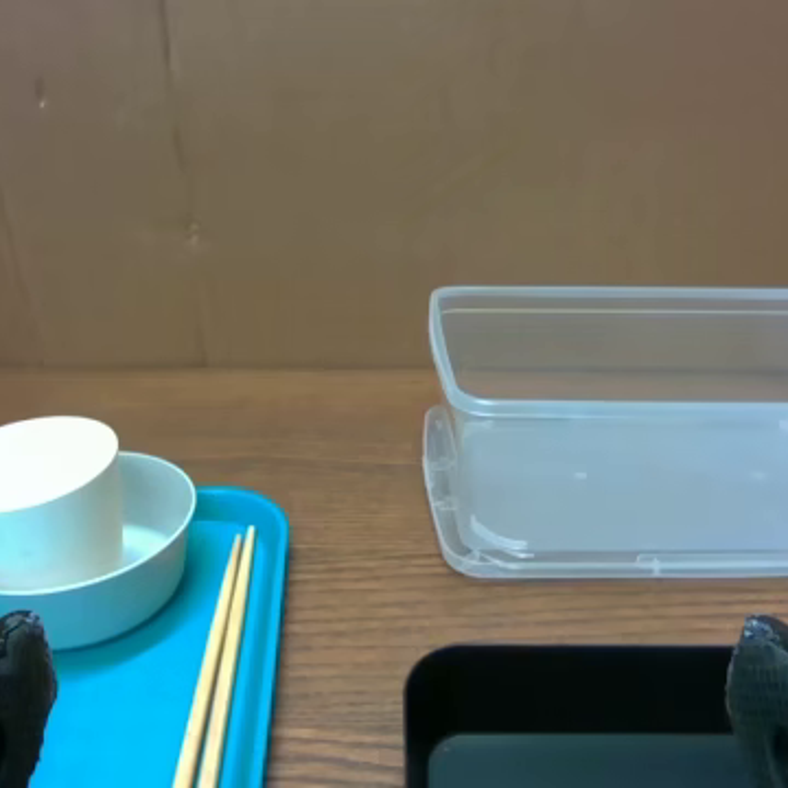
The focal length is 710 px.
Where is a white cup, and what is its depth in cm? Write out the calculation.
Position in the image: (27, 482)
Endpoints: (19, 422), (37, 588)
Apparent span = √((37 − 19)² + (588 − 422)²) = 167 px
True span ≈ 8.0 cm
Distance from the camera = focal length × true span / apparent span = 710 × 8.0 / 167 = 34.0 cm
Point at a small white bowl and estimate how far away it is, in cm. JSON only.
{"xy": [95, 609], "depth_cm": 32.1}
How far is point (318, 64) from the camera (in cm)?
53.1
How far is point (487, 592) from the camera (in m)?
0.375
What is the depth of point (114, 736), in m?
0.291
